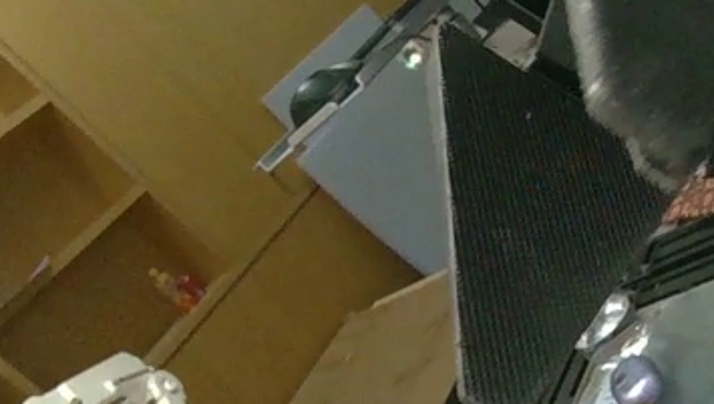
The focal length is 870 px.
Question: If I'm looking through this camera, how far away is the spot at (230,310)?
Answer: Maybe 11.6 feet.

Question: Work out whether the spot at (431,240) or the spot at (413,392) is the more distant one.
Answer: The spot at (431,240) is farther.

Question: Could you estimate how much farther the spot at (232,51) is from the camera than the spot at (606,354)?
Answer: It's 10.1 feet farther away.

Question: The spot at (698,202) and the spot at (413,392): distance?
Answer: approx 6.4 feet

